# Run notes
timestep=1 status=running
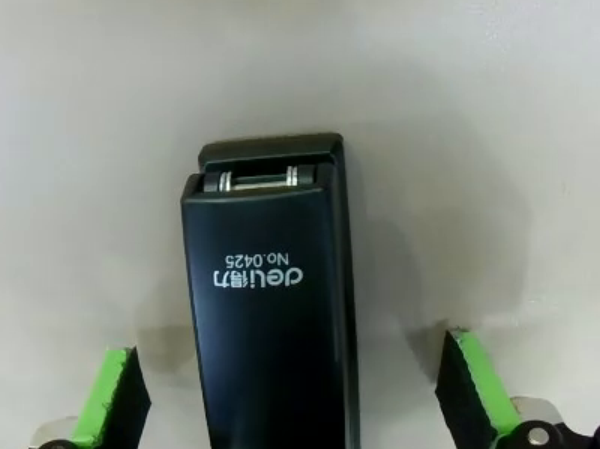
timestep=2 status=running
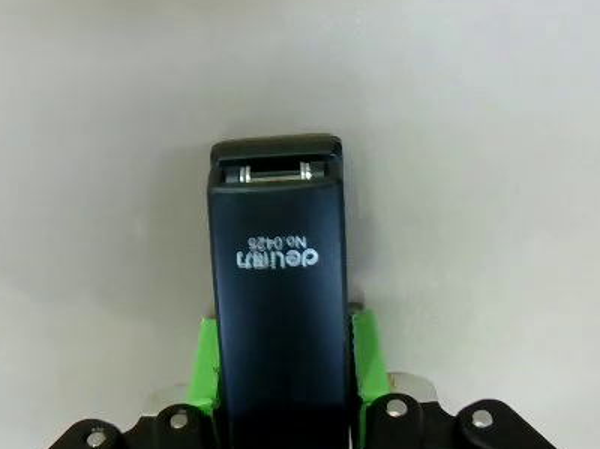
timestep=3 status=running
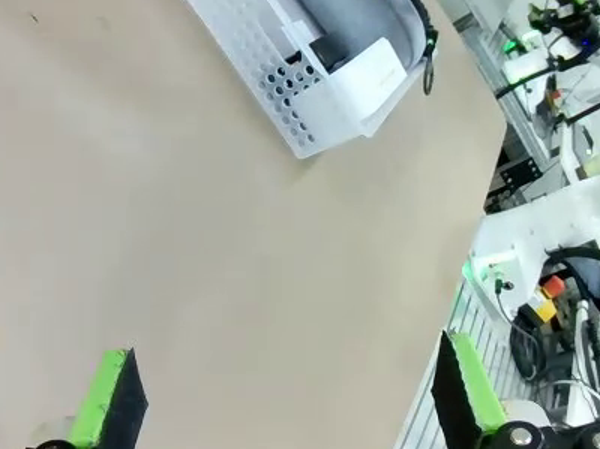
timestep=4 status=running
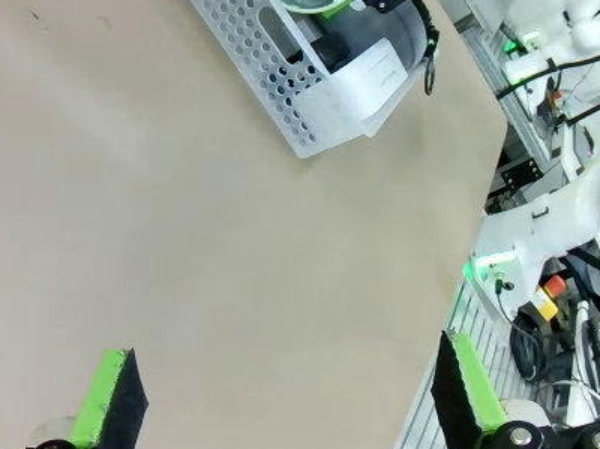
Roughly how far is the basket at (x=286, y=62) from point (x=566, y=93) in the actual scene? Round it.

Around 90 in.

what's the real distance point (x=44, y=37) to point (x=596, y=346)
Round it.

Around 50 in.

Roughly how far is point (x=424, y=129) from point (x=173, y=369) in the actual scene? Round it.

Around 20 in.

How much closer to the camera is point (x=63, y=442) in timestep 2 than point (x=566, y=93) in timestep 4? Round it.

86 in.

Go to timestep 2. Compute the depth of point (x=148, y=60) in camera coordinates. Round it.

Around 5 in.

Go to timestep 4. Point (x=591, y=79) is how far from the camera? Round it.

Around 89 in.

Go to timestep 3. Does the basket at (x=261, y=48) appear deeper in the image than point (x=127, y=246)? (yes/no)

Yes.

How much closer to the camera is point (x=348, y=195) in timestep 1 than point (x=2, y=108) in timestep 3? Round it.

6 in.

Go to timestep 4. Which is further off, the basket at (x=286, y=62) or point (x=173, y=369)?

The basket at (x=286, y=62).

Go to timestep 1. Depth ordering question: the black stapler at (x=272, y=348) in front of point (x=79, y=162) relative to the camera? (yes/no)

Yes.

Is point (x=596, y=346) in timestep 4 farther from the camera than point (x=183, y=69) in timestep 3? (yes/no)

Yes.

